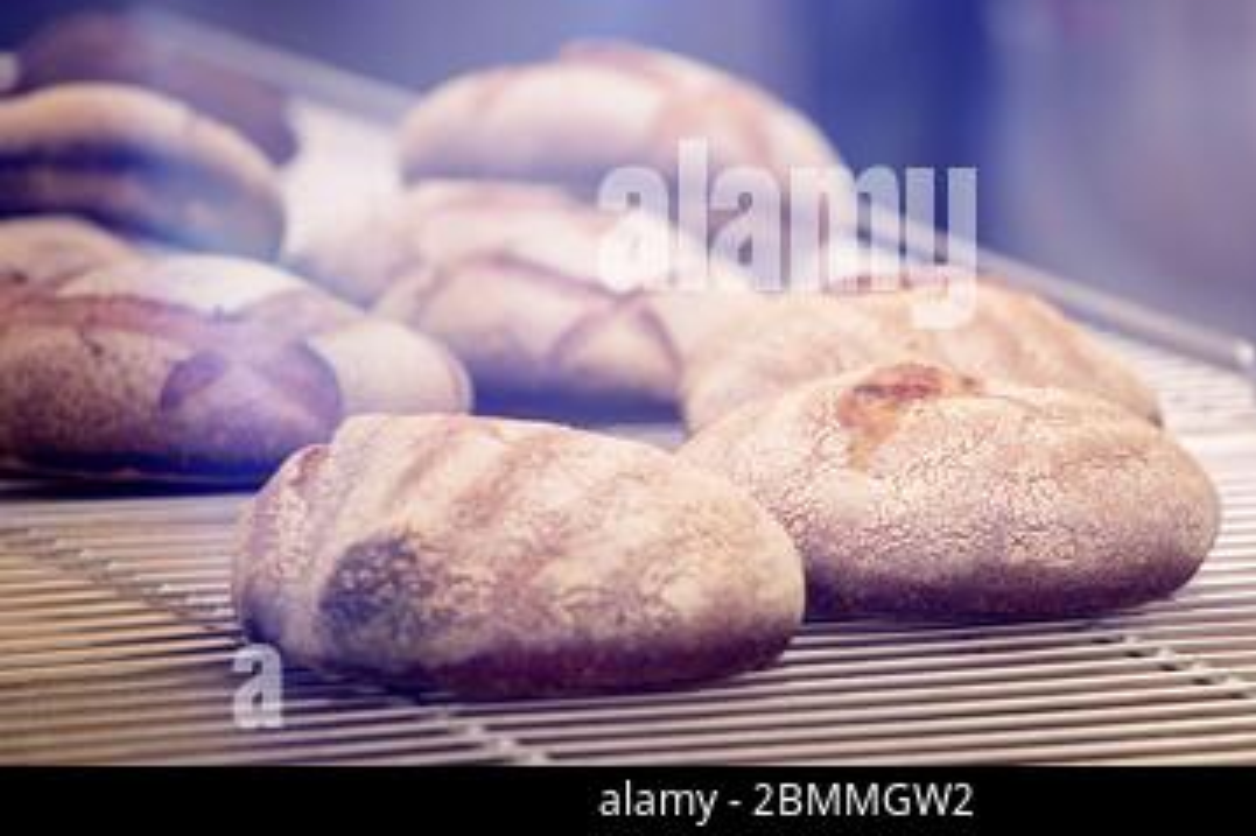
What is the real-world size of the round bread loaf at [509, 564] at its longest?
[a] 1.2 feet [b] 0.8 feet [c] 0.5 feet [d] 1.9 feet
b
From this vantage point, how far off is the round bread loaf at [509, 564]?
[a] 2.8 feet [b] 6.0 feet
b
